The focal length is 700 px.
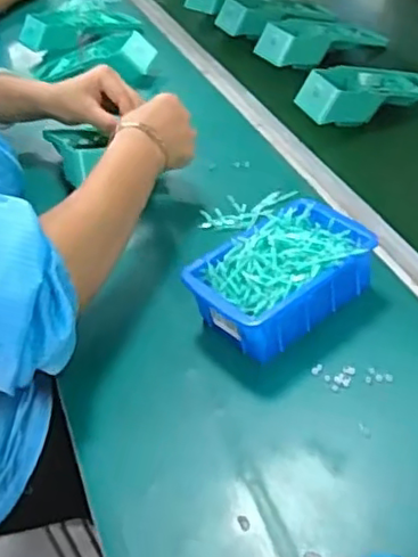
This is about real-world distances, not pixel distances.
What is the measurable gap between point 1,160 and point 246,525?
46.5 centimetres

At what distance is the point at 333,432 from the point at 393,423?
4.4 cm

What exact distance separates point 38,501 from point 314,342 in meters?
0.372

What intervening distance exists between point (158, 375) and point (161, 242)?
7.50 inches

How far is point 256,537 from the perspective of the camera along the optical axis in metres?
0.444

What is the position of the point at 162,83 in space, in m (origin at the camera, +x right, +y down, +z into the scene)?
(-0.066, -0.281, 1.018)

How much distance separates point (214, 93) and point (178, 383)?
52.8 centimetres

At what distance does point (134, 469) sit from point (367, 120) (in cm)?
53.7

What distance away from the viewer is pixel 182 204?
768mm

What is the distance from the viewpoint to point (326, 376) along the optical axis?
0.534 meters

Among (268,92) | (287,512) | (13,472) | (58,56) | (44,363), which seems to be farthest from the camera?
(58,56)

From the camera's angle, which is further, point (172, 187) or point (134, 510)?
point (172, 187)

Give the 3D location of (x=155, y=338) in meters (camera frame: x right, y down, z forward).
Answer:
(-0.045, 0.051, 0.600)

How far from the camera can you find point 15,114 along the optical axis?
35.58 inches

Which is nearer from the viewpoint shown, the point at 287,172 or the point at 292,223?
the point at 292,223

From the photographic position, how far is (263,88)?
944mm

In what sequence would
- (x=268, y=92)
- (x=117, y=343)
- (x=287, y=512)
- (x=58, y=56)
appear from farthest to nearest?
(x=58, y=56) > (x=268, y=92) > (x=117, y=343) > (x=287, y=512)

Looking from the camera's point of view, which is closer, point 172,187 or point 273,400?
point 273,400

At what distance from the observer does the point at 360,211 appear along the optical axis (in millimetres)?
691

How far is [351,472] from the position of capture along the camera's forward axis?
18.25 inches

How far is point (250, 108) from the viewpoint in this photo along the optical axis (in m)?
0.908

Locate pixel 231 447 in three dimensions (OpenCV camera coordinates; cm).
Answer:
(1.7, 12.2, 50.4)

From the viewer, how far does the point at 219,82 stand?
38.91 inches
